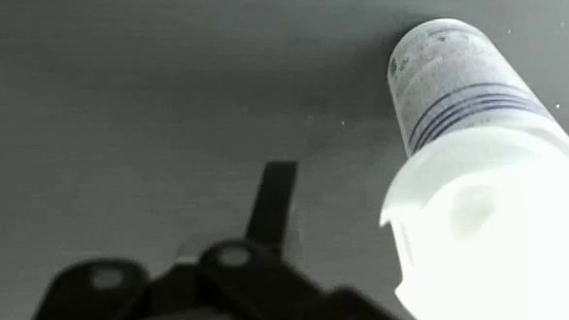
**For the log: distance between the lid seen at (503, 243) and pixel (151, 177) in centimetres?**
25.8 cm

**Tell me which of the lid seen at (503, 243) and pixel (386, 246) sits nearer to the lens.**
The lid seen at (503, 243) is closer.

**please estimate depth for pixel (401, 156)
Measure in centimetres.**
I'd say 40.7 cm.

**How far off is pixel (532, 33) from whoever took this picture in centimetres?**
About 37.3 cm.

